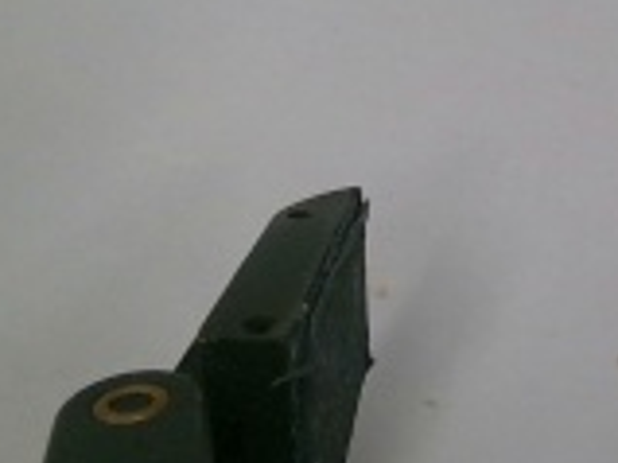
Q: Estimate the distance from the camera to the spot at (553, 157).
A: 16.1 cm.
Q: So how far away from us is the spot at (316, 383) in this picture?
A: 8.3 cm.
Q: How far does the spot at (285, 21) lie from the point of view of this shot?
A: 16.9 cm.
Q: Estimate the distance from the camera to the spot at (301, 356).
A: 7.7 cm.
